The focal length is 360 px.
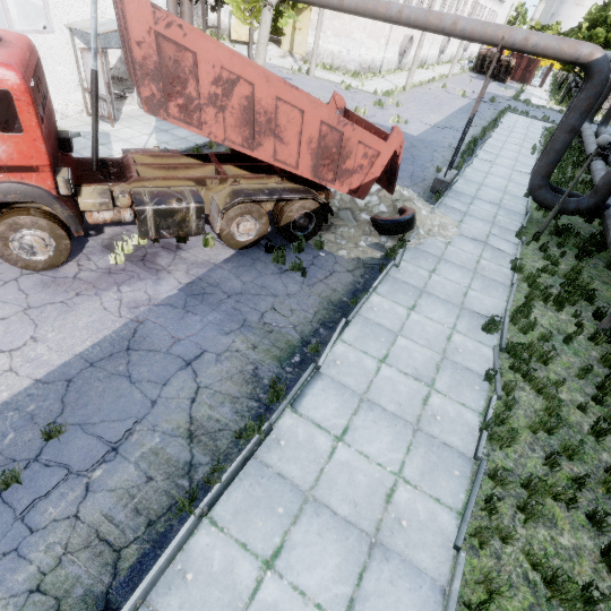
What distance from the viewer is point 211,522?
15.1ft

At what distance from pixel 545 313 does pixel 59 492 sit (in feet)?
35.3

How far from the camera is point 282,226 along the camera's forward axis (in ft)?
30.4

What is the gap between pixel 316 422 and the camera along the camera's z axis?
590 cm

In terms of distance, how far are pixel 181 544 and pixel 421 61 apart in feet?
185

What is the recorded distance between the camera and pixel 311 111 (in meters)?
7.41

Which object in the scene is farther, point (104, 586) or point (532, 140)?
point (532, 140)

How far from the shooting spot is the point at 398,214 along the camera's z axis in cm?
1119

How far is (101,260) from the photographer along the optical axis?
8.00 m

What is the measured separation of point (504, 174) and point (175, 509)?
64.8 feet

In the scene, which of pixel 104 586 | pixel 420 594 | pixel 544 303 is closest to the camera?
pixel 104 586

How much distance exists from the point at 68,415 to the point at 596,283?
45.5 feet

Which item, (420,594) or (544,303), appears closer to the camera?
(420,594)

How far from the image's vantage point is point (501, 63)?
4806cm

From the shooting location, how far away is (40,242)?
6.95m

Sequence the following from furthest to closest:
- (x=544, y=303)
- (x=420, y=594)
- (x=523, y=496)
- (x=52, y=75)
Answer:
(x=52, y=75)
(x=544, y=303)
(x=523, y=496)
(x=420, y=594)

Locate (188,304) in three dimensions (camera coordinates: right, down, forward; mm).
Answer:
(-2433, -13, 7446)

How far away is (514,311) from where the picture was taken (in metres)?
8.73

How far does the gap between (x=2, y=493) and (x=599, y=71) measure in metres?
16.5

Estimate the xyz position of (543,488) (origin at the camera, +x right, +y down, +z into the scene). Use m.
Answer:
(3.46, 2.65, 5.35)

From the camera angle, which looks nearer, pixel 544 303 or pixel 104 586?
pixel 104 586

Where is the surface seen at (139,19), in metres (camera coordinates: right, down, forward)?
(-2.49, -4.29, 5.36)

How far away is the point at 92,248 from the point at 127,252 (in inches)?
31.6
